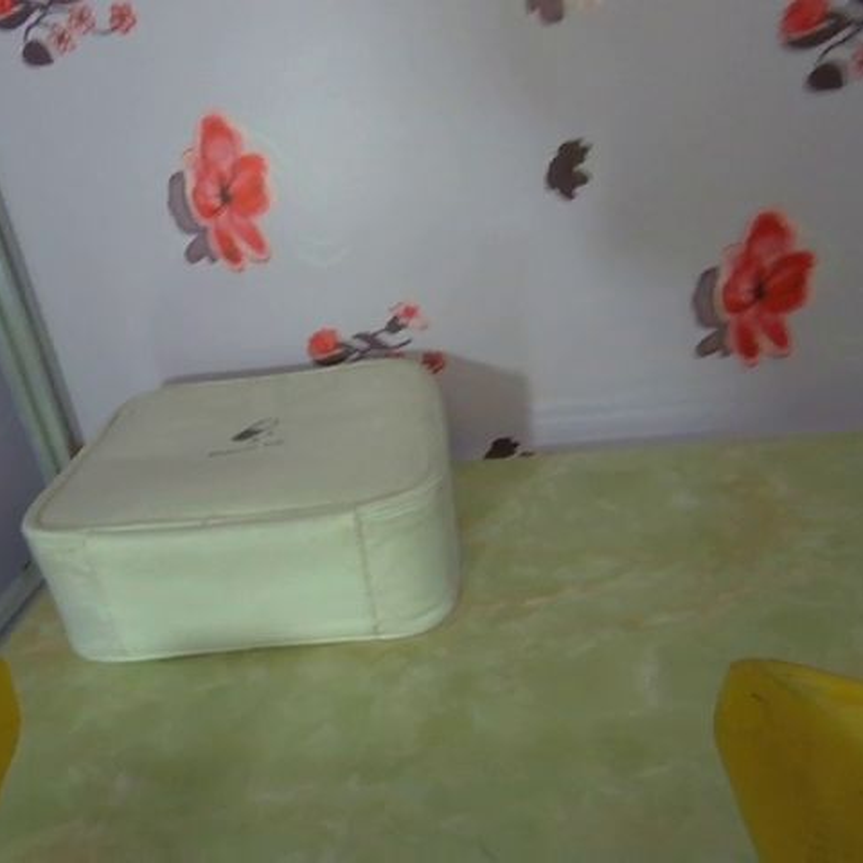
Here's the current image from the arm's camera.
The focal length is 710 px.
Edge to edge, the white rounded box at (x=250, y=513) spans 24.7 centimeters.
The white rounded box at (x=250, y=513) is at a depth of 39.1 centimeters.
